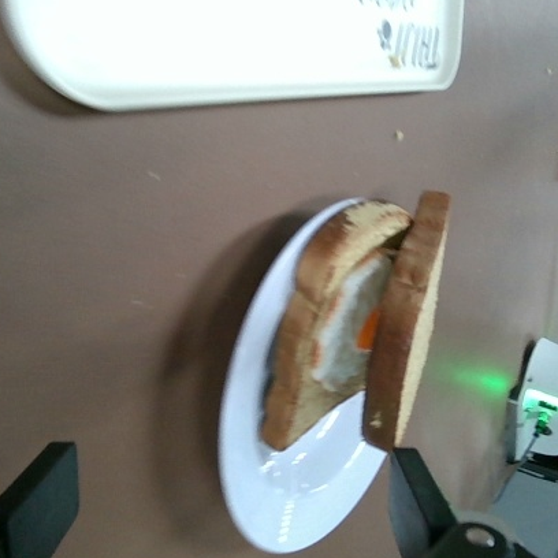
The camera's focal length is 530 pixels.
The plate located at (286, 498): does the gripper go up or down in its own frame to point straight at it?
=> You'd move down.
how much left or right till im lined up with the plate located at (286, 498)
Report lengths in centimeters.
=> 2.1 centimeters to the right, more or less.
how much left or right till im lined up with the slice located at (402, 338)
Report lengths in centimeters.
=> 7.3 centimeters to the right, more or less.
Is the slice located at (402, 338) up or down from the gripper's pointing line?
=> Shift up.
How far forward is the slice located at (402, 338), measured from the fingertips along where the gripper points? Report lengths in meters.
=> 0.088 meters from the fingertips.
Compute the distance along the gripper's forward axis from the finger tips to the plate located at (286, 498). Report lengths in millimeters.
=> Roughly 150 millimeters.
